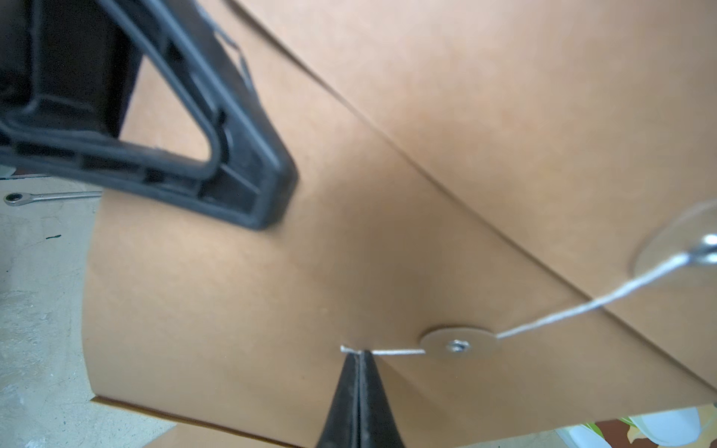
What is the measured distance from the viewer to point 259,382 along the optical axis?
117 millimetres

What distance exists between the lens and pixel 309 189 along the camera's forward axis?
6.6 centimetres

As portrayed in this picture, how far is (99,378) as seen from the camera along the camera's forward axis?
0.14 metres

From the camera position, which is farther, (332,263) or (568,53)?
(332,263)

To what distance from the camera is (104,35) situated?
6.4cm

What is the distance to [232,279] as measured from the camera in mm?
85

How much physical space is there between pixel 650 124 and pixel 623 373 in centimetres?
7.8

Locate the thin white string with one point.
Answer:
(582, 307)

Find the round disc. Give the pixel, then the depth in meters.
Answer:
(458, 345), 0.086 meters

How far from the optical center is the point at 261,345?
0.10m

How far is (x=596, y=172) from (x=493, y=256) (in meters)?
0.03

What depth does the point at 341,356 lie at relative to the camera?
98 millimetres

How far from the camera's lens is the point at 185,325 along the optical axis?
3.98 inches

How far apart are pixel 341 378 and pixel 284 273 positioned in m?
0.04

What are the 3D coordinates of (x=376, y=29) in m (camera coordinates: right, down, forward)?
(0.004, -0.033, 0.046)

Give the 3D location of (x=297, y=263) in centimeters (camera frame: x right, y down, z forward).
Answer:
(-1.9, 1.2, 7.9)

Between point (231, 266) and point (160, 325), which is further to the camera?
point (160, 325)

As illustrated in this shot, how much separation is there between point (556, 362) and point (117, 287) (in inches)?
6.20

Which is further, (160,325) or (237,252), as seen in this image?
(160,325)
